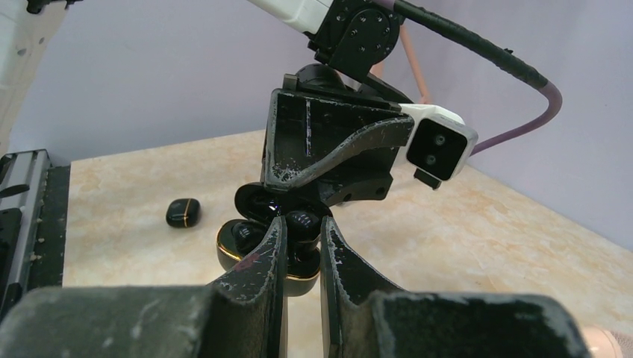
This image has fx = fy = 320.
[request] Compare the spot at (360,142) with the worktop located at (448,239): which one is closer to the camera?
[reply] spot at (360,142)
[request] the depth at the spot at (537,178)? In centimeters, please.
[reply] 57.1
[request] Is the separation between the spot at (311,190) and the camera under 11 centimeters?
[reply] No
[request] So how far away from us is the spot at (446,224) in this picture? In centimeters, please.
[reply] 50.2
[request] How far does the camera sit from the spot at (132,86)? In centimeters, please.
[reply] 63.7
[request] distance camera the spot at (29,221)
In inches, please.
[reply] 17.5
